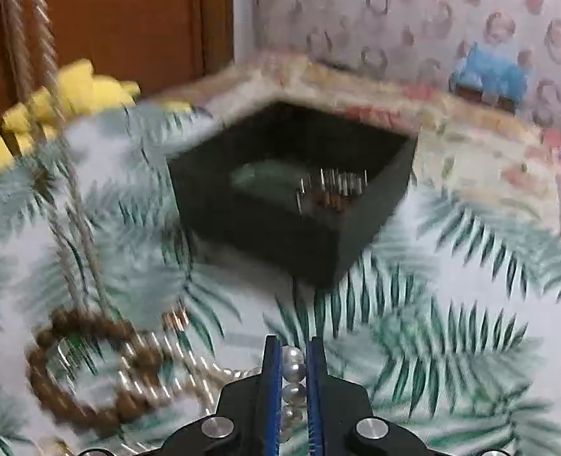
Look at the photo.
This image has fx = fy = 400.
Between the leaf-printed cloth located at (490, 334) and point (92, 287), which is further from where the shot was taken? point (92, 287)
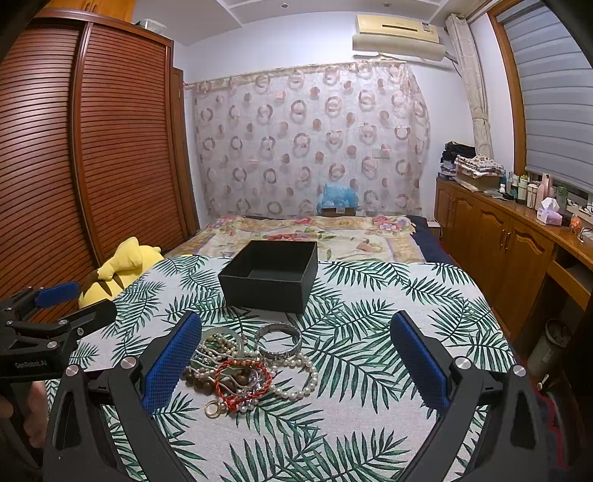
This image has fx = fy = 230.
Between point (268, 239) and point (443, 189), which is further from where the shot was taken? point (443, 189)
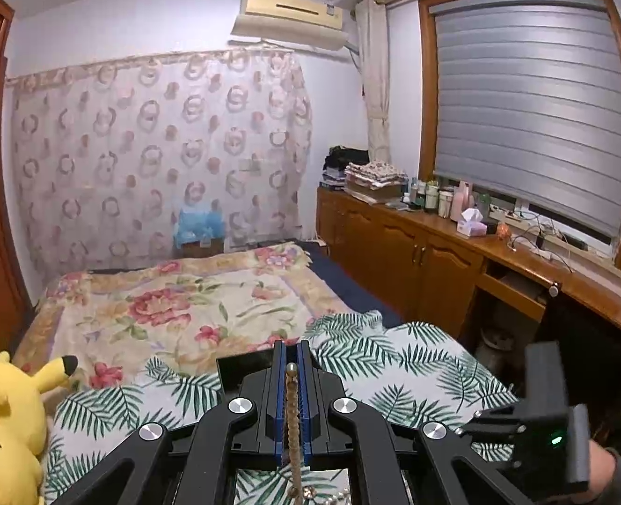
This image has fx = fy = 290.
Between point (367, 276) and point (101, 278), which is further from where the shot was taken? point (367, 276)
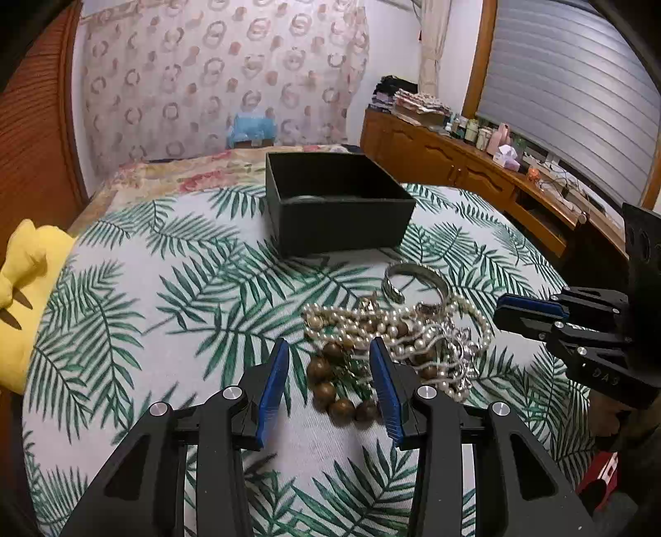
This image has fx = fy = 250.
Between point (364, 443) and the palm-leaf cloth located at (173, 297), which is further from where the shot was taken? the palm-leaf cloth located at (173, 297)
